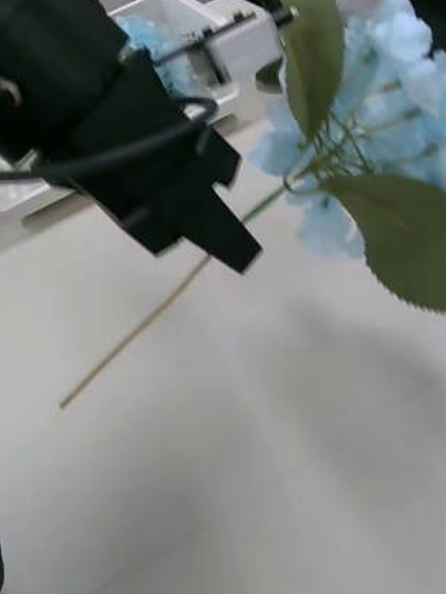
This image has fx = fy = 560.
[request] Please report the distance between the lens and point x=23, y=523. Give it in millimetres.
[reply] About 422 mm.
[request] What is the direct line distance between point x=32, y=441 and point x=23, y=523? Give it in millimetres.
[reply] About 66 mm.
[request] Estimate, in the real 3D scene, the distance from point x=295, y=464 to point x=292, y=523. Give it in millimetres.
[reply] About 38 mm.
